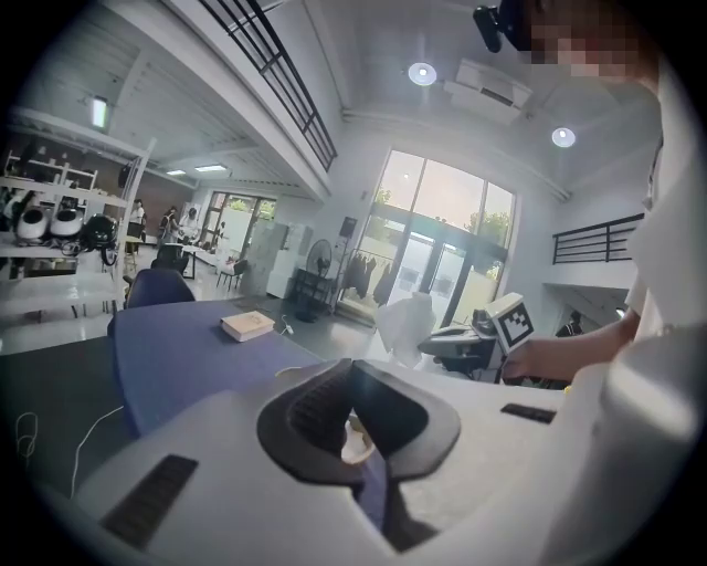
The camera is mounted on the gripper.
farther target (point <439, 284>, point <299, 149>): point <439, 284>
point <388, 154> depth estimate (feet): 11.7
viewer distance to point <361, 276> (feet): 11.9
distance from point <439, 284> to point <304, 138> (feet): 12.9
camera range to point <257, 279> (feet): 12.1
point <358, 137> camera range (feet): 11.9
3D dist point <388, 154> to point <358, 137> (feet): 3.2
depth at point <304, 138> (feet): 6.9
